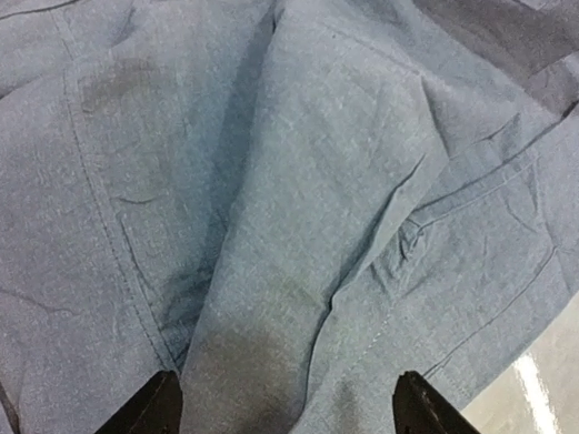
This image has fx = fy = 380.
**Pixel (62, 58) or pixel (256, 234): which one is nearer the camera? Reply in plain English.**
Pixel (256, 234) is the nearer one.

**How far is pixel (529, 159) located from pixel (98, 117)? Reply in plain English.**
About 234 millimetres apart.

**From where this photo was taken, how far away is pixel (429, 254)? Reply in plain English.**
Somewhere near 171 millimetres.

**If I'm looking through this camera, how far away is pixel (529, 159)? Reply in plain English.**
196 millimetres.

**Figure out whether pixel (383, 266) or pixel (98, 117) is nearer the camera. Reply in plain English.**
Pixel (98, 117) is closer.

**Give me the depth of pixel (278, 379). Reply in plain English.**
The camera is 137 millimetres from pixel (278, 379).

